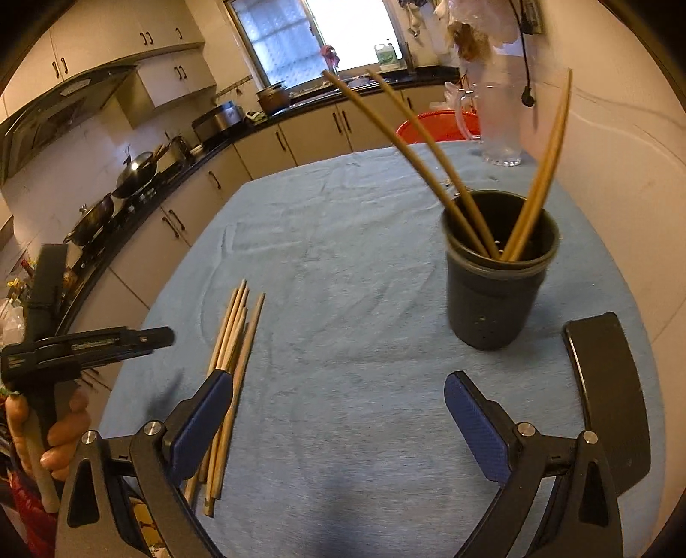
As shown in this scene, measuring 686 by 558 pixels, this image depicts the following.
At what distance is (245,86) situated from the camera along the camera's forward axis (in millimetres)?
1489

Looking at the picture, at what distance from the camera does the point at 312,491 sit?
0.154m

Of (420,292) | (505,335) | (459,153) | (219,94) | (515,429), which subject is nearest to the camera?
(515,429)

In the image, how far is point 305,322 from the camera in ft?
0.871

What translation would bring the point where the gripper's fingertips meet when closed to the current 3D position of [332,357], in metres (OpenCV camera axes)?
(-0.005, 0.017, 0.101)

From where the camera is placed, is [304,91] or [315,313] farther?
[304,91]

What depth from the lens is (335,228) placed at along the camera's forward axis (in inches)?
14.08

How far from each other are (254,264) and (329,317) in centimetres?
16.8

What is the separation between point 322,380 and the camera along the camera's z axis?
217 mm

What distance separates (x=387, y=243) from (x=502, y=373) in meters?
0.197

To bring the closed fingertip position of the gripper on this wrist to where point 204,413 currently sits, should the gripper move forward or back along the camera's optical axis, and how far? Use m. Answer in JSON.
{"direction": "back", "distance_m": 0.046}

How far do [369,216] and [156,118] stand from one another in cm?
205.5

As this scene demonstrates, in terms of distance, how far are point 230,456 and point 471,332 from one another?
229mm

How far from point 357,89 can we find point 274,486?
1.592 metres

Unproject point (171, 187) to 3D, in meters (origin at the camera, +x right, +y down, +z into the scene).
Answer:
(-0.805, -0.532, 1.010)

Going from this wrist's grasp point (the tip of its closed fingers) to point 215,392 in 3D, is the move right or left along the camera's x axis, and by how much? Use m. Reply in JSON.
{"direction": "left", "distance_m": 0.051}

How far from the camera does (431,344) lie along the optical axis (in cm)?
20.8

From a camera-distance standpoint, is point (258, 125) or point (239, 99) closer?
point (258, 125)

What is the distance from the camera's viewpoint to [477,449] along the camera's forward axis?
77mm

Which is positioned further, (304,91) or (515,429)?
(304,91)

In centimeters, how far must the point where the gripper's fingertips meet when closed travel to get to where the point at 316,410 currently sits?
9.2

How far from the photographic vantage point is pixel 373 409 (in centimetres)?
18.8

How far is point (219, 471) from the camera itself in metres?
0.175

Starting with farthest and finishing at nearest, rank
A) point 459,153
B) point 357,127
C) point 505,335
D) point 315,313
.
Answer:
1. point 357,127
2. point 459,153
3. point 315,313
4. point 505,335

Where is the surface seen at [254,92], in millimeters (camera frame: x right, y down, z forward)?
(-651, -1606, 1531)

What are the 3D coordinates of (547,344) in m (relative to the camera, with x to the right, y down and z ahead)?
(0.176, 0.039, 0.166)

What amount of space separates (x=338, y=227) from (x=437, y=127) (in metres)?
0.759
